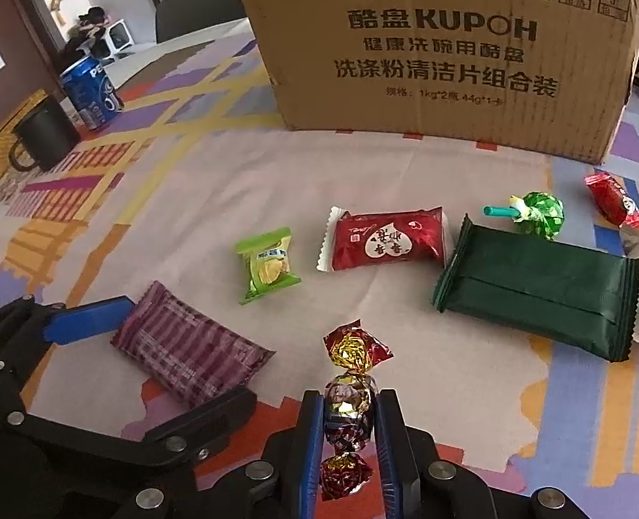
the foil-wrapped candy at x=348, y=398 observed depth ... 111 mm
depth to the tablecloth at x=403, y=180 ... 210 mm
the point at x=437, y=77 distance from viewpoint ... 190 mm
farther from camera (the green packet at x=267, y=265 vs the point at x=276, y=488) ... the green packet at x=267, y=265
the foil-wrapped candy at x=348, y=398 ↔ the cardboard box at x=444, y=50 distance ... 186 mm
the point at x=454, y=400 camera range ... 129 mm
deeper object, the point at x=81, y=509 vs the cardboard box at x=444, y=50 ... the cardboard box at x=444, y=50
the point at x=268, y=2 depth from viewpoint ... 180 mm
